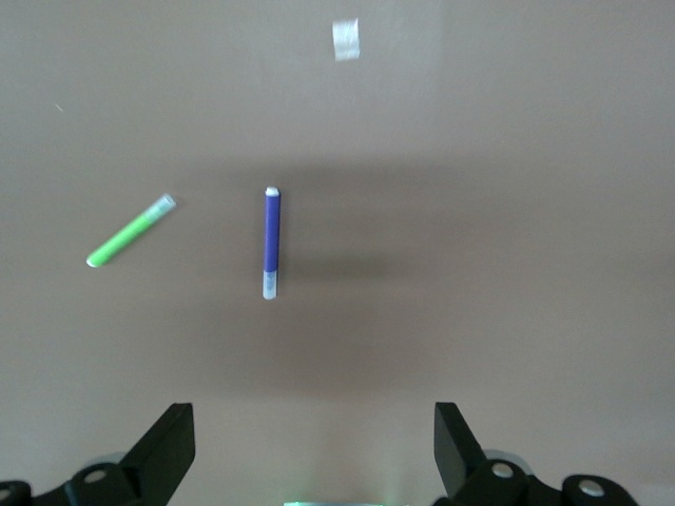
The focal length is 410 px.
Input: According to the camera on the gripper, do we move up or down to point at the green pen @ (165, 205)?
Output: up
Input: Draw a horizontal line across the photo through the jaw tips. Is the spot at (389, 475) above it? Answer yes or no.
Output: no
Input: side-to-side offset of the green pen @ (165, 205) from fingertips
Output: left: 18.6 centimeters
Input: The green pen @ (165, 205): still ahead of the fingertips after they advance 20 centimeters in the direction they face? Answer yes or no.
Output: yes
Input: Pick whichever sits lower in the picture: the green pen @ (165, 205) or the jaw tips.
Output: the jaw tips
